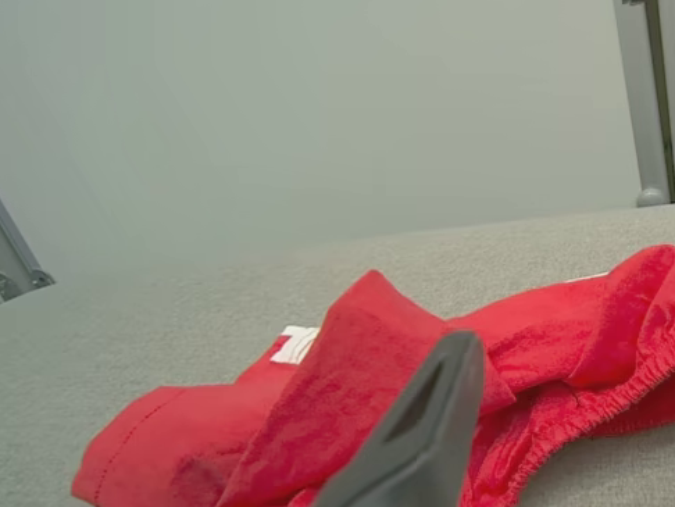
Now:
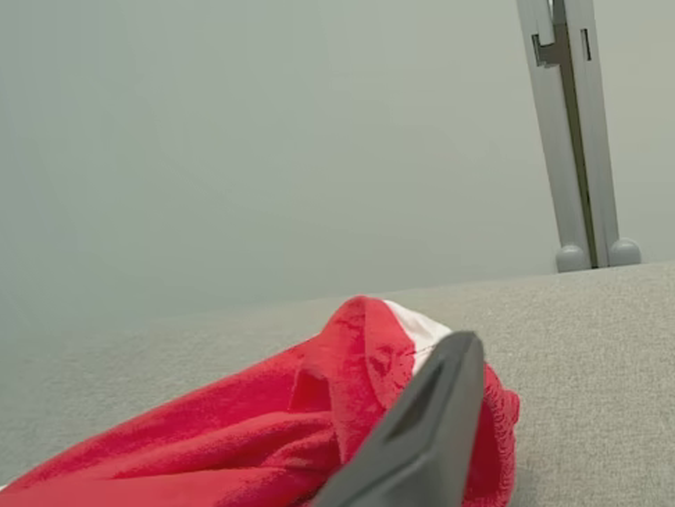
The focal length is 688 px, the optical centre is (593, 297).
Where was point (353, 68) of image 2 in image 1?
[440, 10]
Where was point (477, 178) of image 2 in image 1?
[560, 120]
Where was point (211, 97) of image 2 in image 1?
[305, 42]
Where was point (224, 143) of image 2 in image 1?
[317, 88]
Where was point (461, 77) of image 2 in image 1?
[546, 16]
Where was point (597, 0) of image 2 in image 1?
out of view
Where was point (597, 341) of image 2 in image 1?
out of view
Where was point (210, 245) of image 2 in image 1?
[304, 188]
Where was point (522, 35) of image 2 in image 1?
out of view
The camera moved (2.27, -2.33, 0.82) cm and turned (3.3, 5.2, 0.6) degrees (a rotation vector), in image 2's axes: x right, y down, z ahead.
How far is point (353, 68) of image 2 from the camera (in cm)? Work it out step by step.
In image 1: (440, 10)
Lens distortion: small
Without the rotation = (440, 10) rotated by (-3.3, -5.2, -0.6) degrees = (374, 51)
Shift in x = 374 − 353 = 21 px
Pixels from centre = 374 − 593 = -219 px
Depth = (focal length × move right − pixels from centre × move ahead) ÷ shift = (688 × 2.27 − (-219) × 0.82) ÷ 21 = (1561.76 − (-179.58)) ÷ 21 = 1741.34 ÷ 21 = 82.9 cm
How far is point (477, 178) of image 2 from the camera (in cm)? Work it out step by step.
In image 1: (560, 120)
Lens distortion: small
Without the rotation = (560, 120) rotated by (-3.3, -5.2, -0.6) degrees = (496, 161)
Shift in x = 496 − 477 = 19 px
Pixels from centre = 496 − 593 = -97 px
Depth = (focal length × move right − pixels from centre × move ahead) ÷ shift = (688 × 2.27 − (-97) × 0.82) ÷ 19 = (1561.76 − (-79.54)) ÷ 19 = 1641.3 ÷ 19 = 86.4 cm
